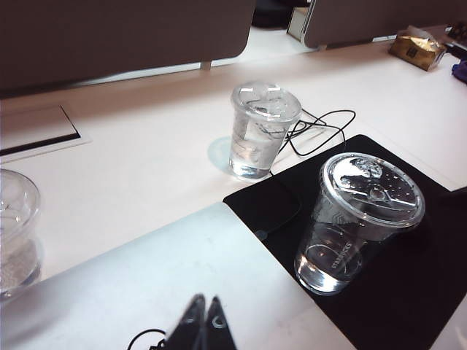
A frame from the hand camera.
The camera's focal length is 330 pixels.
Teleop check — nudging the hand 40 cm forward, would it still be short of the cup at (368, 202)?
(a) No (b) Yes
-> (a)
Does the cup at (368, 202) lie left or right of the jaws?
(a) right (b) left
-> (a)
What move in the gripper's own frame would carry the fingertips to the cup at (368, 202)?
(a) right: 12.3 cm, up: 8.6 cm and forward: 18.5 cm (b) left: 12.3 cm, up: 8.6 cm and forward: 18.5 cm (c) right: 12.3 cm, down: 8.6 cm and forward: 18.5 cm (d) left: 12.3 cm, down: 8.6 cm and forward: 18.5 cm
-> (c)
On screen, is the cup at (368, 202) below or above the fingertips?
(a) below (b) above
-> (b)
